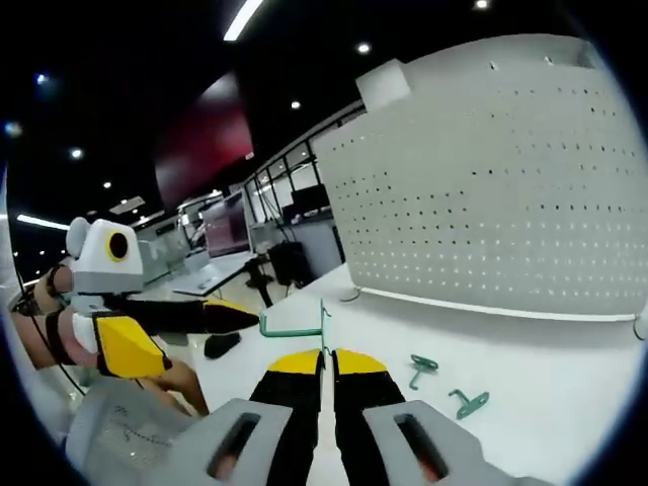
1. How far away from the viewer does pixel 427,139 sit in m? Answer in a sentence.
The camera sees pixel 427,139 at a depth of 0.266 metres.
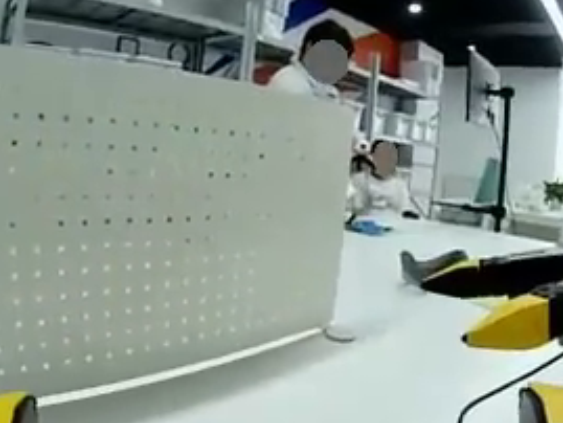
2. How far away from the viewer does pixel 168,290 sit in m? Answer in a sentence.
The camera sees pixel 168,290 at a depth of 0.505 metres.
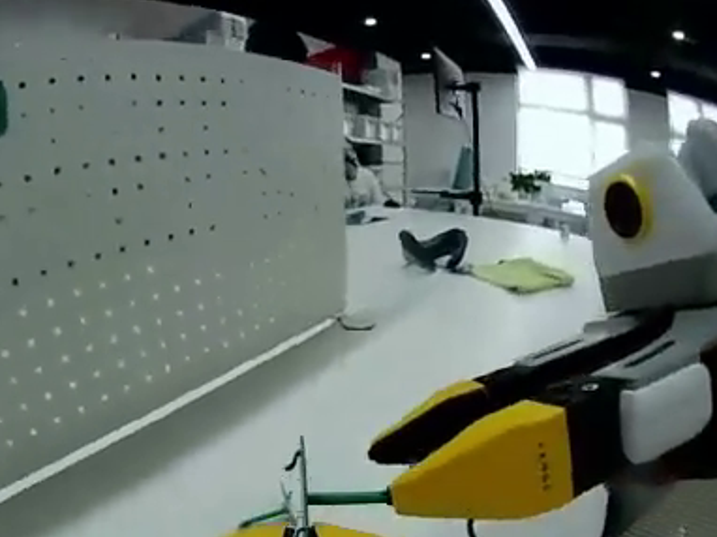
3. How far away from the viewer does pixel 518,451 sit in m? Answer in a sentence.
The camera sees pixel 518,451 at a depth of 0.082 metres.
